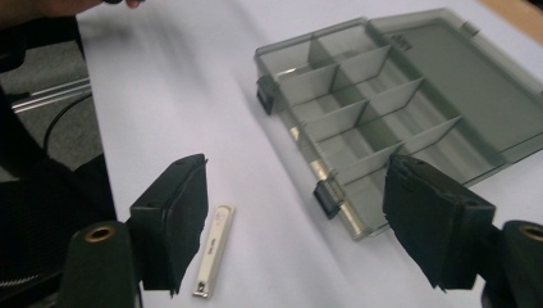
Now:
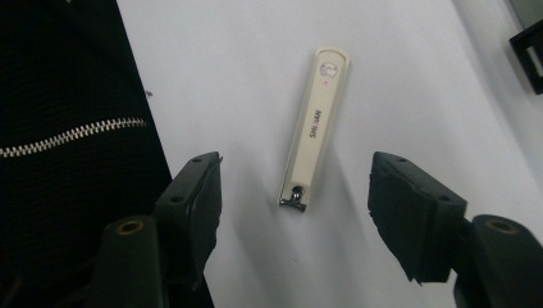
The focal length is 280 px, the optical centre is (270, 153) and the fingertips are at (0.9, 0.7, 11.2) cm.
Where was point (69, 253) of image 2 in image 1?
out of view
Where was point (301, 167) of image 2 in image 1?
[203, 270]
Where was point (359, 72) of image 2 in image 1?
[240, 213]
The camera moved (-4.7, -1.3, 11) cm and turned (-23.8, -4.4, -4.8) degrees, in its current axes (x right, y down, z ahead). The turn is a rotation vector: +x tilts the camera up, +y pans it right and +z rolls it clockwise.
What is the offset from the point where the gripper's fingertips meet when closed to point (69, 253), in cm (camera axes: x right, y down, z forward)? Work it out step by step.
Same point in image 1: out of view, so can't triangulate
Depth by eye ≈ 12.3 cm
Right of the camera ≈ -9.0 cm
Down from the camera ≈ 4.4 cm
From the fingertips = (right, down, depth) − fingertips = (-9.0, 4.4, 12.3) − (0.9, 0.7, 11.2) = (-9.9, 3.7, 1.1) cm
Between the fingers? no
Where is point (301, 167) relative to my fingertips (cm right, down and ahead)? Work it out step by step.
Same point in image 1: (203, 270)
Lens distortion: small
With the camera's turn undone = (203, 270) rotated by (23.8, 4.4, 4.8) degrees = (226, 142)
Parallax in x = 226 − 301 = -75 px
Pixels from centre = 226 − 270 = -44 px
Depth = (focal length × move right − pixels from centre × move ahead) ÷ parallax = (280 × (-4.7) − (-44) × 11) ÷ (-75) = (-1316 − (-484)) ÷ (-75) = -832 ÷ (-75) = 11.1 cm
Right of the camera = (x − centre x) × depth ÷ focal length = (301 − 270) × 11.1 ÷ 280 = 1.2 cm
Down from the camera = (y − centre y) × depth ÷ focal length = (167 − 153) × 11.1 ÷ 280 = 0.6 cm
From the fingertips = (right, down, depth) − fingertips = (1.2, 0.6, 11.1) − (0.9, 0.7, 11.2) = (0.3, -0.1, -0.1) cm
Between the fingers? yes
